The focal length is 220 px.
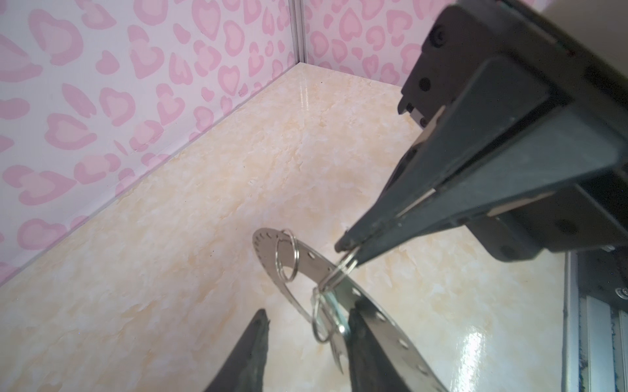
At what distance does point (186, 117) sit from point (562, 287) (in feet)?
2.447

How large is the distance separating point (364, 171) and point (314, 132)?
0.160 metres

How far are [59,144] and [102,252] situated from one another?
0.626 feet

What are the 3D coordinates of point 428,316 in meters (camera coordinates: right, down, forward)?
(0.158, 0.148, 0.285)

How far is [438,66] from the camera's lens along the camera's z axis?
95mm

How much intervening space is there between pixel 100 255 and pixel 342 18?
78.5cm

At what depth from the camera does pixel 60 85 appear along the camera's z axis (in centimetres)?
35.5

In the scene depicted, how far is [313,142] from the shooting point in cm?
50.2

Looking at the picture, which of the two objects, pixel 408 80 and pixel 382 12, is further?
pixel 382 12

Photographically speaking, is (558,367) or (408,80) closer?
(408,80)

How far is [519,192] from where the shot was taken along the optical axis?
65 millimetres

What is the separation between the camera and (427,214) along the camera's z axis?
71mm

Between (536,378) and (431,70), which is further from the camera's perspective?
(536,378)

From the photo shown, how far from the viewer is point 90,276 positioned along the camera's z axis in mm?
357

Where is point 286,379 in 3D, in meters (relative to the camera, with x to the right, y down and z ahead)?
(-0.024, 0.204, 0.260)

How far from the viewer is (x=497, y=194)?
6.7cm

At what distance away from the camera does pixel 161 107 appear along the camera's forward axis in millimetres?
490

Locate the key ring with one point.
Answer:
[296, 256]
